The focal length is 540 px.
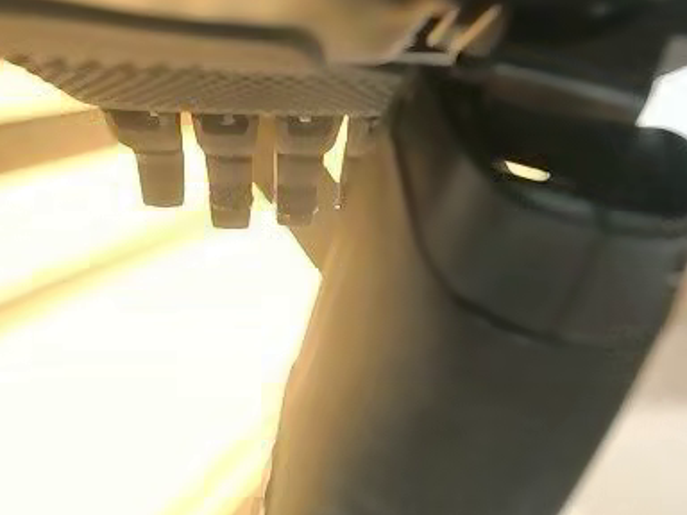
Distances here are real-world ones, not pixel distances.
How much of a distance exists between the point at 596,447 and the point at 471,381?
21 mm

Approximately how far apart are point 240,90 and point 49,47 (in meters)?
0.025

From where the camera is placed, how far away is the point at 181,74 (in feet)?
0.234

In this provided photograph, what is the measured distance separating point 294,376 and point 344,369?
1.5 centimetres

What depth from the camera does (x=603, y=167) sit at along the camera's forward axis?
5.9 cm

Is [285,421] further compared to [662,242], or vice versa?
[285,421]

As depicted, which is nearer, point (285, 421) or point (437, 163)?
point (437, 163)

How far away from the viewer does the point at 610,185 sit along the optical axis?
2.31 inches

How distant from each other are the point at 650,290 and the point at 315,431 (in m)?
0.046

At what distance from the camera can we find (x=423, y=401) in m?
0.069

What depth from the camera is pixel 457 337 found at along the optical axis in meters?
0.063

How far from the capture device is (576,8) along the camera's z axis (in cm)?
5.5

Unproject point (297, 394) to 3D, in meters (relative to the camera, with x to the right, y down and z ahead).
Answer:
(-0.007, 0.021, 0.084)

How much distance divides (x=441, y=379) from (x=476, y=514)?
24 mm

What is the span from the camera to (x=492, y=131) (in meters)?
0.058

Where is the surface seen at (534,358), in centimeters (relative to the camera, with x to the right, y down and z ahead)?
(2.1, 1.1, 6.3)

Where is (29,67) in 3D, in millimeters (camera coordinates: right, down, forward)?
(-42, -25, 69)

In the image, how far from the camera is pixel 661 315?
0.206 ft

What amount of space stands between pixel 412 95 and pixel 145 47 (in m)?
0.032

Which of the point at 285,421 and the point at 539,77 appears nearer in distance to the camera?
the point at 539,77

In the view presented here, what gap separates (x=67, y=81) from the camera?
0.074 metres
